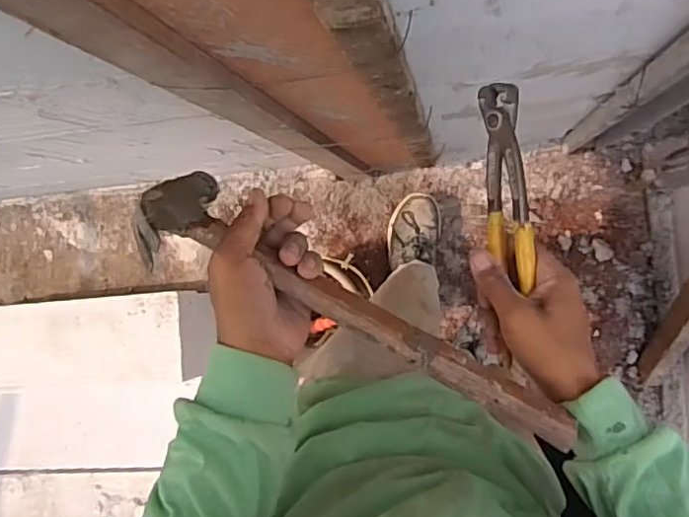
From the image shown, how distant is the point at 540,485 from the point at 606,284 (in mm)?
917

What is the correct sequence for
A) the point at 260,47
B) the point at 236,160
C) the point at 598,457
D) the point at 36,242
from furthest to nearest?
the point at 36,242 → the point at 236,160 → the point at 260,47 → the point at 598,457

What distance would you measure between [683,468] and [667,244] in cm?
101.6

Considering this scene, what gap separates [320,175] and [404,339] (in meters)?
1.025

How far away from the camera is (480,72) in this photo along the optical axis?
69.0 centimetres

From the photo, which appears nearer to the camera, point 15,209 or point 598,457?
point 598,457

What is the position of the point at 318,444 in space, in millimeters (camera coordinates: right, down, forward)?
(-22, 162, 523)

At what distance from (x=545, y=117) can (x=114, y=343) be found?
105.5 cm

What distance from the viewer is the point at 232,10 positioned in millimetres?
432

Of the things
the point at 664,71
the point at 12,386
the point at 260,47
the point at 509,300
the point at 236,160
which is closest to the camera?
the point at 509,300

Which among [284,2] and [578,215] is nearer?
[284,2]

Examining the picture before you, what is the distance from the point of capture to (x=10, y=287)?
1621 millimetres

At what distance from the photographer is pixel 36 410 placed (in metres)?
1.422

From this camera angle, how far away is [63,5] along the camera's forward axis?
35.8cm

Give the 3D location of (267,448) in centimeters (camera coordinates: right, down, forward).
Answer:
(-5.0, 12.6, 39.9)

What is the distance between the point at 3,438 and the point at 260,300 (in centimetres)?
134.2

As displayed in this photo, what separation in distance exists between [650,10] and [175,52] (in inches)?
16.24

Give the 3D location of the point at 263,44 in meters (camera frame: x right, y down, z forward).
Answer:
(-0.067, -0.180, 0.508)

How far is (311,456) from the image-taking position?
51.4 centimetres

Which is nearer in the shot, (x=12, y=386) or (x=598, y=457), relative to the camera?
(x=598, y=457)

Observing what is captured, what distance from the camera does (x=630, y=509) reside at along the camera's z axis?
0.378 meters

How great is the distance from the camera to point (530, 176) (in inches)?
53.07

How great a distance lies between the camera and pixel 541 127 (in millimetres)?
1295
